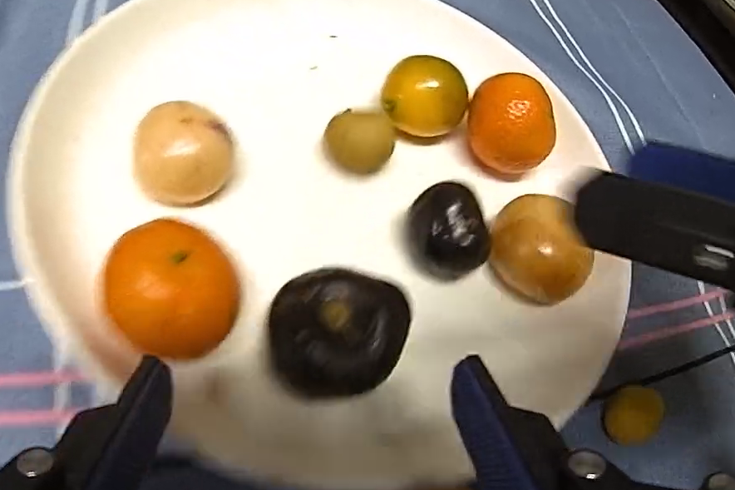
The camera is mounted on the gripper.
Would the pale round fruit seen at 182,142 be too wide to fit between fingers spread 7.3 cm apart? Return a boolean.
false

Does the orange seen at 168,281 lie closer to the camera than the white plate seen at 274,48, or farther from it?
closer

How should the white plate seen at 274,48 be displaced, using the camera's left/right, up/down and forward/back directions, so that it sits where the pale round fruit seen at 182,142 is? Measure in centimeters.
2.8 cm to the left; 6.2 cm down; 7.4 cm back

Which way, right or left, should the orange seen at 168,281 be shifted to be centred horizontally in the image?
right

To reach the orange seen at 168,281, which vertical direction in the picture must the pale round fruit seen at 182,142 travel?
down

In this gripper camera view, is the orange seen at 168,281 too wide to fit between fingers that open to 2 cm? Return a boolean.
true

